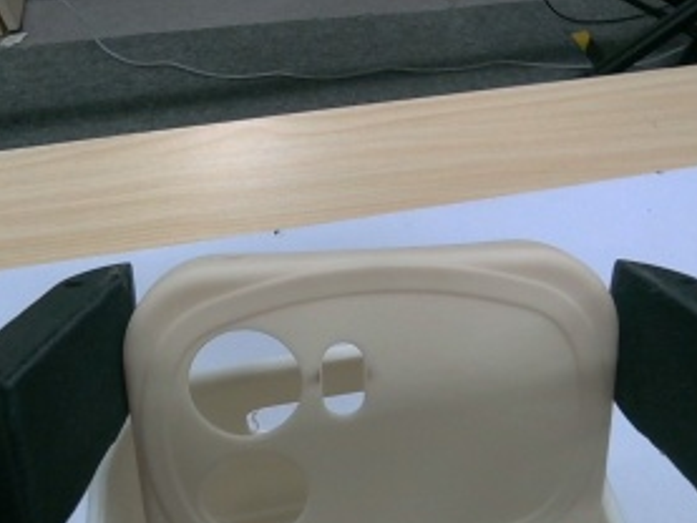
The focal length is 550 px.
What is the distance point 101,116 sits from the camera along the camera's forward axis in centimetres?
120.8

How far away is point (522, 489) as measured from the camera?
0.09 meters

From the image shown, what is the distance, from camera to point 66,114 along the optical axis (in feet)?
3.96

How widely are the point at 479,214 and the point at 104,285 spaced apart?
21.7 centimetres

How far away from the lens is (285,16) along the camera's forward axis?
1446 mm

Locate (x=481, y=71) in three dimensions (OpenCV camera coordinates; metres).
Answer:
(0.330, -0.473, 1.359)

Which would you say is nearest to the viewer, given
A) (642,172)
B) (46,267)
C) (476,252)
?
(476,252)

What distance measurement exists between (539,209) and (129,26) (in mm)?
1426

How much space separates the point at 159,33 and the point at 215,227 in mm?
1305

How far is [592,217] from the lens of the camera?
0.27 meters

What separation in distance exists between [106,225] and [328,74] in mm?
1135

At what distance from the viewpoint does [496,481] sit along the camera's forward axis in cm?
9.4

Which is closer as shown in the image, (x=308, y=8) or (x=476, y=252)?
(x=476, y=252)

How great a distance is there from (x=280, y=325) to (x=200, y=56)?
140.5cm

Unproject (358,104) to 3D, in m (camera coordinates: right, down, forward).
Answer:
(0.022, -0.371, 1.279)

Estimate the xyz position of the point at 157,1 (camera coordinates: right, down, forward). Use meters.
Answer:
(-0.525, -0.715, 1.454)

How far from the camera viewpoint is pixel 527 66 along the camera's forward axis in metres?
1.38

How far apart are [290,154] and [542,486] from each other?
0.25 m

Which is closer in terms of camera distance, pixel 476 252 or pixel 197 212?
pixel 476 252

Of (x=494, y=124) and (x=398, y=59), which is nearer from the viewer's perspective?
(x=494, y=124)

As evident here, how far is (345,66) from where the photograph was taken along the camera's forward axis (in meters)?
1.34

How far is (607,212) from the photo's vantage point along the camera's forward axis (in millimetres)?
277

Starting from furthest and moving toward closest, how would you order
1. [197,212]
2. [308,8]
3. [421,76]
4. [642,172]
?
[308,8]
[421,76]
[642,172]
[197,212]
